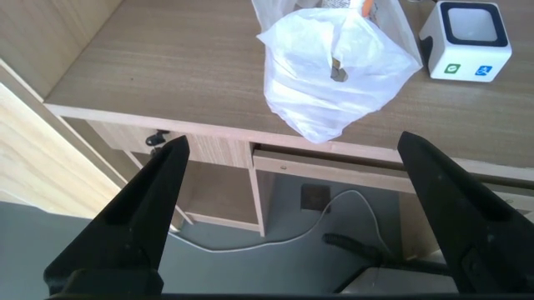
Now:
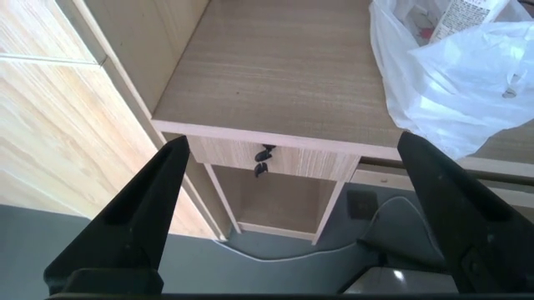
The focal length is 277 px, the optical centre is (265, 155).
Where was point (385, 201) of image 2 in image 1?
[338, 194]
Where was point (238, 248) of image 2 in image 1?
[189, 239]
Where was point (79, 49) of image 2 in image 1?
out of view
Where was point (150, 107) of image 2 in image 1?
[41, 91]
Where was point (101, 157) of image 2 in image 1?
[14, 141]
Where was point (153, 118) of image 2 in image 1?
[45, 102]
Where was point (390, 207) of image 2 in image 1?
[342, 200]
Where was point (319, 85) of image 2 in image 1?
[212, 72]
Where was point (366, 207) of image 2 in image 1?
[319, 200]
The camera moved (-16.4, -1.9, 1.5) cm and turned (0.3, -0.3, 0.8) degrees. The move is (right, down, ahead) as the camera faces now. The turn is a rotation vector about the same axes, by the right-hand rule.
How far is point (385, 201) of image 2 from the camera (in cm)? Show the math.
In image 1: (338, 194)
Lens distortion: small
Without the rotation = (338, 194) rotated by (-0.3, 0.3, -0.8) degrees = (340, 195)
Disparity in x = 340 - 385 = -45 px
Pixels from centre = 340 - 265 = 75 px
Depth = (focal length × move right - pixels from centre × move ahead) / disparity = (277 × (-16.4) - 75 × 1.5) / (-45) = (-4542.8 - 112.5) / (-45) = -4655.3 / (-45) = 103.5 cm
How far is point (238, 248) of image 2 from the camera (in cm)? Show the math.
In image 1: (189, 239)
Lens distortion: small
Without the rotation = (189, 239) rotated by (-0.3, 0.3, -0.8) degrees = (192, 242)
Disparity in x = 192 - 238 = -46 px
Pixels from centre = 192 - 265 = -73 px
Depth = (focal length × move right - pixels from centre × move ahead) / disparity = (277 × (-16.4) - (-73) × 1.5) / (-46) = (-4542.8 - (-109.5)) / (-46) = -4433.3 / (-46) = 96.4 cm
